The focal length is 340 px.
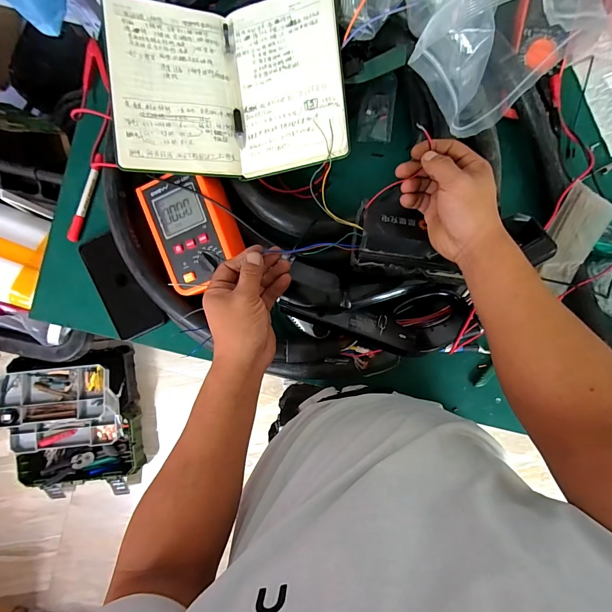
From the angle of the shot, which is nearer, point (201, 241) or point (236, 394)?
point (236, 394)

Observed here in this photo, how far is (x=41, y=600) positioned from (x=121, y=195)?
5.342ft

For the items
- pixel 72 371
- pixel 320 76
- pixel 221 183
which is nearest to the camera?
pixel 320 76

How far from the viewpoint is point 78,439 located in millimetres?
1214

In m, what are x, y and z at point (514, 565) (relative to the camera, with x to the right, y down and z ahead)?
(0.112, 0.138, 0.166)

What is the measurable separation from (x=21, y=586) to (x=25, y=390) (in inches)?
34.19

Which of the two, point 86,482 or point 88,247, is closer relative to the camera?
point 88,247

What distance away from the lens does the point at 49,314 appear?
0.540m

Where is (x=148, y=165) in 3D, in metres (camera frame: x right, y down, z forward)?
(-0.188, -0.166, 0.425)

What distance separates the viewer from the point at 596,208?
469 millimetres

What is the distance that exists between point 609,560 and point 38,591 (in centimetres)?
185.6

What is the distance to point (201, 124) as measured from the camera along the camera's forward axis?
0.448m

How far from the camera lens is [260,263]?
0.368 m

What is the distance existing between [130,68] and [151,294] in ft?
0.894

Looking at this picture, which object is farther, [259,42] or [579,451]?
[259,42]

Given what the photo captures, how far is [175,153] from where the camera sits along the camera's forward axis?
0.435 metres

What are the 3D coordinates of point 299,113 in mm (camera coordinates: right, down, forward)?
(-7, -239, 437)

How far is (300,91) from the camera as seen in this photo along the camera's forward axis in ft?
1.443

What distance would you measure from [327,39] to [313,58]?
0.027 metres

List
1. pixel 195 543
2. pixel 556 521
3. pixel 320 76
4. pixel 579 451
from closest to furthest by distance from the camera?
pixel 556 521, pixel 579 451, pixel 195 543, pixel 320 76

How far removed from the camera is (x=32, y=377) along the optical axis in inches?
47.94

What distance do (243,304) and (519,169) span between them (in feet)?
1.601

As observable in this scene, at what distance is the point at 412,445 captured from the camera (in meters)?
0.294
